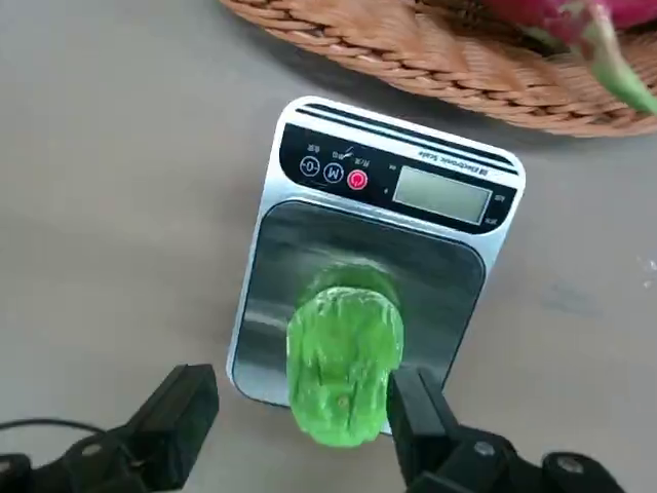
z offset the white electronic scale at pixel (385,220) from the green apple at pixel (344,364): 5.4 centimetres.
